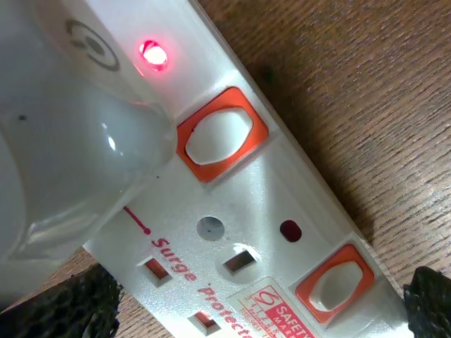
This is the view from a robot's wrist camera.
- Before I do anything, I need to know how wide the orange switch @ (341, 278) is.
- ~2.1cm
- Find the depth of the orange switch @ (341, 278).
- ~8.7cm
